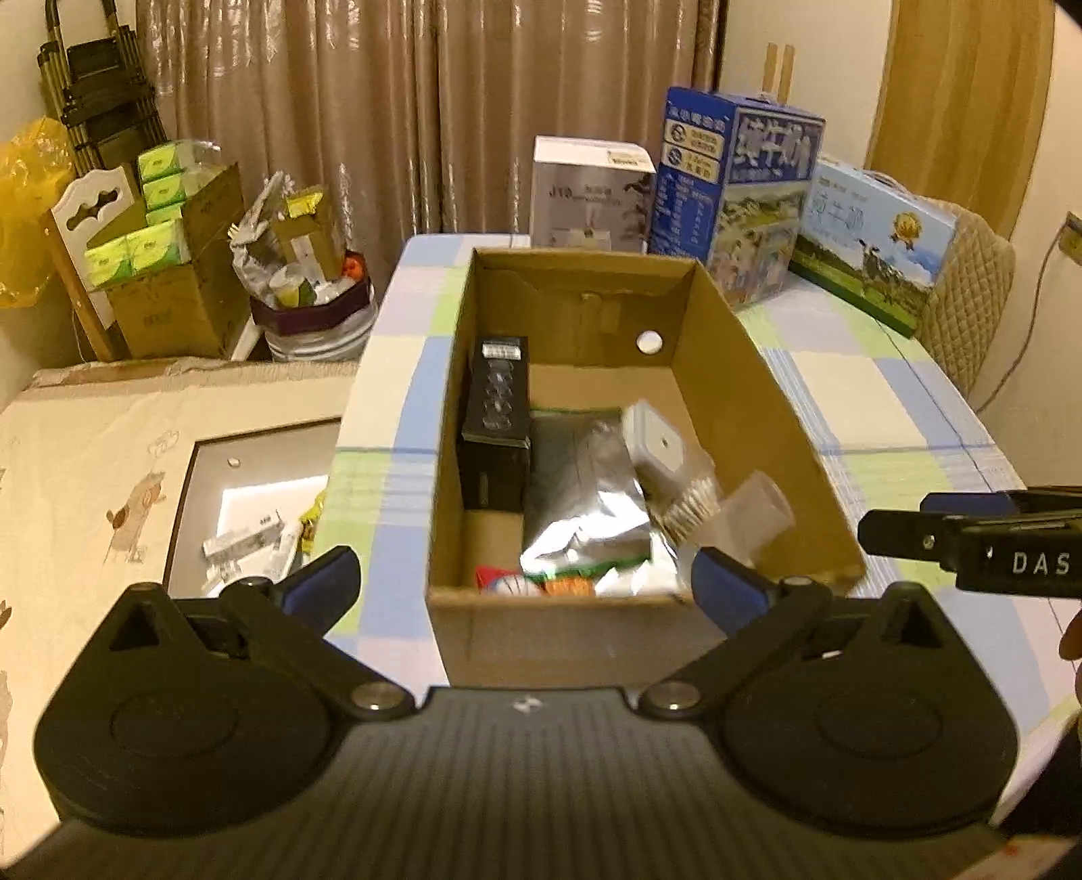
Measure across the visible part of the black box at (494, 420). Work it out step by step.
Actual size ≈ 14.0 cm
Edges: (494, 336), (494, 510)
Size in pixels = 510 − 336 = 174 px
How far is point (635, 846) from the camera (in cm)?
3.6
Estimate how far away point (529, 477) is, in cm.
37.0
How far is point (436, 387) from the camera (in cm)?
48.9
